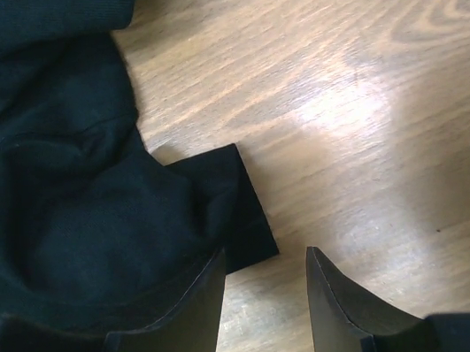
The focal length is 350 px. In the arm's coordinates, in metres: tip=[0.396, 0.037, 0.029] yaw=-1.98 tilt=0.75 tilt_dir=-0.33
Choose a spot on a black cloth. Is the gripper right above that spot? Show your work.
Black cloth: pixel (97, 225)
Going straight down, the gripper lands at: (267, 248)
Error right in the picture ~ -0.065 m
Error up in the picture ~ 0.016 m
Picture right, in the arm's axes = (cos(yaw), sin(yaw)) = (cos(-1.98), sin(-1.98)) = (-0.398, -0.917)
Picture up, in the arm's axes = (-sin(yaw), cos(yaw)) = (0.917, -0.398)
Move = error right * picture right + error up * picture up = -0.065 * (-0.398, -0.917) + 0.016 * (0.917, -0.398) = (0.041, 0.053) m
Target = tip + move = (0.396, 0.037) + (0.041, 0.053) = (0.437, 0.090) m
Length of the move = sqrt(0.041**2 + 0.053**2) = 0.067 m
Lined up (within 0.02 m)? 0.067 >= 0.02, so no
